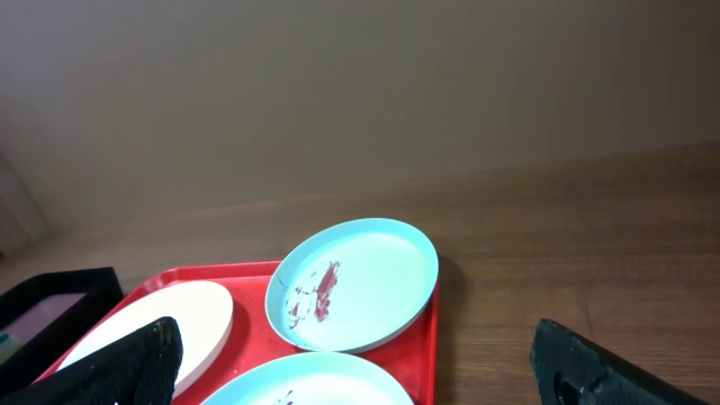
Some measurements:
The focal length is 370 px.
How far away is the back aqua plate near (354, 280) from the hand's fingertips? 30.2 cm away.
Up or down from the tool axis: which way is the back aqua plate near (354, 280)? Shift down.
